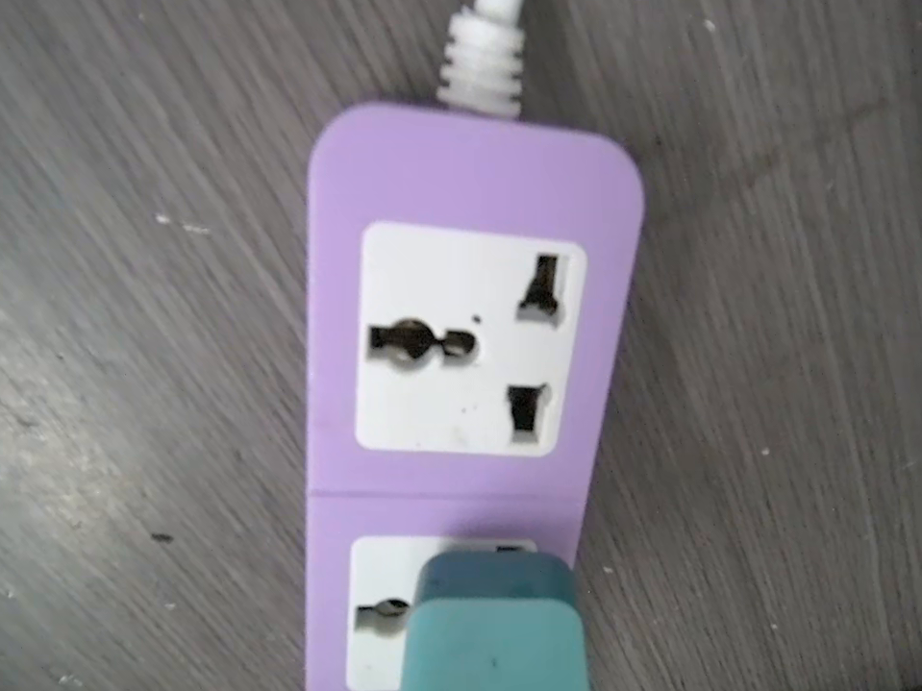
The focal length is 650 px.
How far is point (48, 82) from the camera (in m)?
0.102
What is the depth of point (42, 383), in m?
0.121
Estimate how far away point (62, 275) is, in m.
0.114
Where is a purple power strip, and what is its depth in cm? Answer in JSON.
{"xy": [416, 165], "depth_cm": 8.7}
